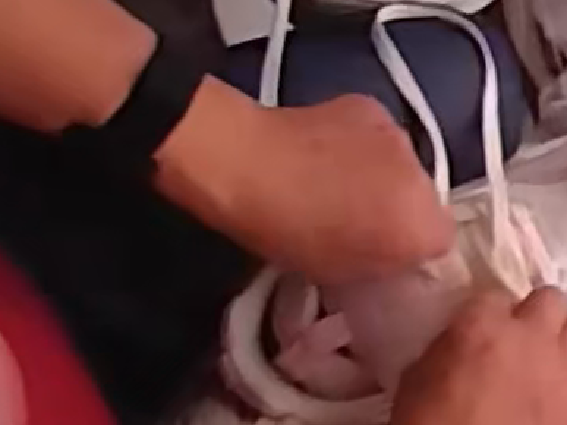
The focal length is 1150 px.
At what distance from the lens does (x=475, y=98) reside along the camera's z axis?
0.579m

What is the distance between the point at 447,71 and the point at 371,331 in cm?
13.8

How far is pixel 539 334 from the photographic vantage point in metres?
0.485

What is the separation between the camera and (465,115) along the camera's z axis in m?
0.578

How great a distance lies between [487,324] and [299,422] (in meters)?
0.129

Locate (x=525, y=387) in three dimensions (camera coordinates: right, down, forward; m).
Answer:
(0.099, 0.073, 0.474)

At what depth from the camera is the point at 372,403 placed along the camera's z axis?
0.568 meters

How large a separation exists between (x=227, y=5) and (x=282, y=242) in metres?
0.420

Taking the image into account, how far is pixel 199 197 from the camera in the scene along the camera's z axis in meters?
0.469

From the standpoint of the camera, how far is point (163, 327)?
605 millimetres

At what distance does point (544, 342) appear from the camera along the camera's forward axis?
0.484 m

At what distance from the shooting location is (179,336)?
60.7 cm

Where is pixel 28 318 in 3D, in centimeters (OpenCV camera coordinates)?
(-10.2, 4.3, 50.5)

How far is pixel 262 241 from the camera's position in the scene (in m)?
0.484

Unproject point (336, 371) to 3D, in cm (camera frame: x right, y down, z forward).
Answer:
(2.6, 7.7, 57.2)
